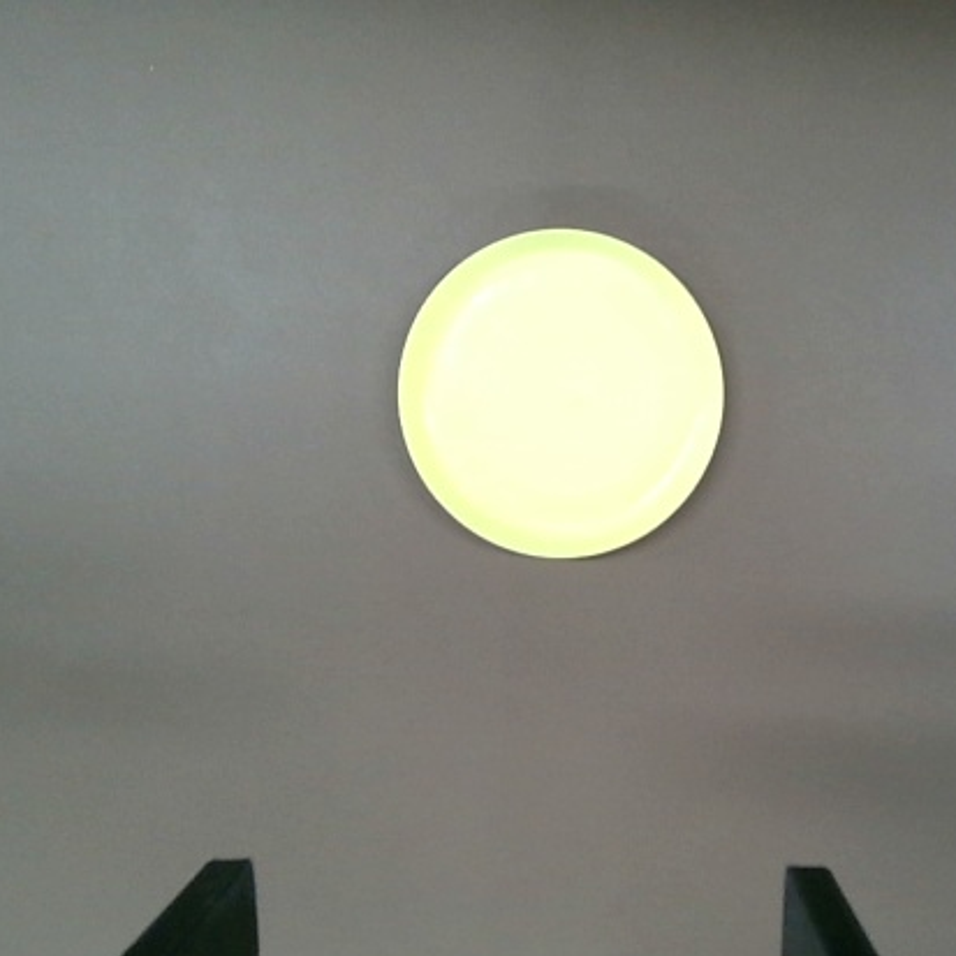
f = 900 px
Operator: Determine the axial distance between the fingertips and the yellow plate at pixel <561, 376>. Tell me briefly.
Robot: About 38.0 cm.
